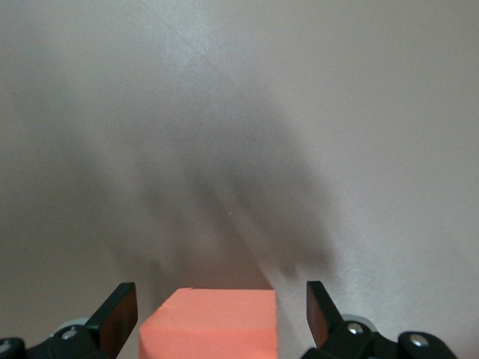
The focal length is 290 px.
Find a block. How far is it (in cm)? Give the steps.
Pixel: (200, 323)
Opposite edges: (143, 323), (276, 323)
Span in pixels = 276 - 143 = 133 px
Physical span ≈ 6.3 cm
Distance from the camera = focal length × physical span / span in pixels = 290 × 6.3 / 133 = 13.7 cm
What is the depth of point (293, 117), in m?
0.187
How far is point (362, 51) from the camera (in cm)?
18.5
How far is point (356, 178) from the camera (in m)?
0.179
